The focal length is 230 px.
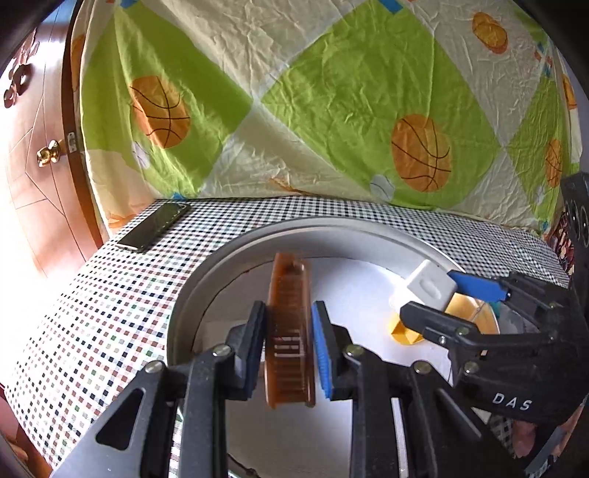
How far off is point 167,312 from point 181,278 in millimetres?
54

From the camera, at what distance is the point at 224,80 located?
0.304m

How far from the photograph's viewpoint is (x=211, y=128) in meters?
0.354

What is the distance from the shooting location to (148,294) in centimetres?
23.3

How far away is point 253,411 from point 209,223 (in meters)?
0.309

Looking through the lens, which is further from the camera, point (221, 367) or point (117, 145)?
point (117, 145)

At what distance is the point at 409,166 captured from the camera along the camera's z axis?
370 mm

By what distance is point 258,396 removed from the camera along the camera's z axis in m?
0.146

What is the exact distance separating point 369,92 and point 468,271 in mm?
339

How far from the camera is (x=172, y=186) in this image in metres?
0.415

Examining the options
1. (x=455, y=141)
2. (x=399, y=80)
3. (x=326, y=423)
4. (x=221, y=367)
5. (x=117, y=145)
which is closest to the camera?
(x=221, y=367)

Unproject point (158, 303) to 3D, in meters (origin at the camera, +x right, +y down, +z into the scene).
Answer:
(-0.149, 0.060, 0.223)

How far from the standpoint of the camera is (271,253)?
0.850ft

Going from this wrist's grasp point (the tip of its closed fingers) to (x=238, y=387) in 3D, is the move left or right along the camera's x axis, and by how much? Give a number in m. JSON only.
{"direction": "left", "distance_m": 0.017}

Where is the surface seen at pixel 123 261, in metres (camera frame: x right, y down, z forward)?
(-0.253, 0.016, 0.280)

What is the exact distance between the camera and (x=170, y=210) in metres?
0.397

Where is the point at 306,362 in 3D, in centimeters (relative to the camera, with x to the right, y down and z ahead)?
(0.9, 5.4, 10.0)

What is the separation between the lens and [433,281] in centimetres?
13.3

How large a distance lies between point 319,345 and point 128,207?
0.572 metres

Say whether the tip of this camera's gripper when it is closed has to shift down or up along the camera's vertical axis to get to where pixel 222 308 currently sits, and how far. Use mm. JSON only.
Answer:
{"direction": "down", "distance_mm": 21}

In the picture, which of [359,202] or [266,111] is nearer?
[266,111]

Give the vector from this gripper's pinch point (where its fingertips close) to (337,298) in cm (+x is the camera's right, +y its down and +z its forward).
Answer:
(5.3, 1.6, 10.4)

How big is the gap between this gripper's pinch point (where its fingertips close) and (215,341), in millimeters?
73

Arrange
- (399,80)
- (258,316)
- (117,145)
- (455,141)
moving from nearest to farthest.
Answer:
(258,316) < (399,80) < (455,141) < (117,145)

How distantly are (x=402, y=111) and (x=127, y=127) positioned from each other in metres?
0.542

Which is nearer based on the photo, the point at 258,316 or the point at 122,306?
the point at 258,316

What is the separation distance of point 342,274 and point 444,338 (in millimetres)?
171
